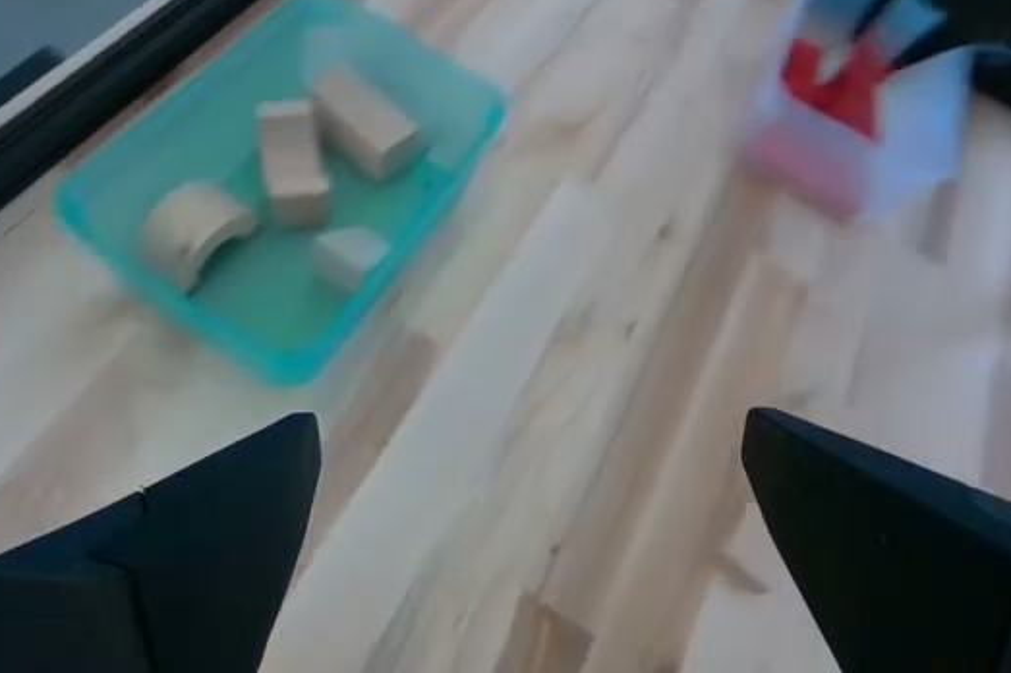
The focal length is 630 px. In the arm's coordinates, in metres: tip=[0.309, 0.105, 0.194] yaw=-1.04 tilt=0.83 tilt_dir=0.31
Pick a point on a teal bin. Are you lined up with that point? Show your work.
Teal bin: pixel (283, 325)
Where the gripper would land if it went straight down: (395, 561)
Error right in the image ≈ -0.065 m
Error up in the image ≈ 0.113 m
Image right, in the arm's axes = (cos(yaw), sin(yaw)) = (cos(-1.04), sin(-1.04)) = (0.506, -0.862)
Image up, in the arm's axes = (-sin(yaw), cos(yaw)) = (0.862, 0.506)
Move = error right × image right + error up × image up = -0.065 × (0.506, -0.862) + 0.113 × (0.862, 0.506) = (0.065, 0.113) m
Target = tip + move = (0.309, 0.105) + (0.065, 0.113) = (0.374, 0.218) m
Length of the move = √(0.065² + 0.113²) = 0.130 m
Lined up (within 0.02 m)? 0.130 ≥ 0.02, so no
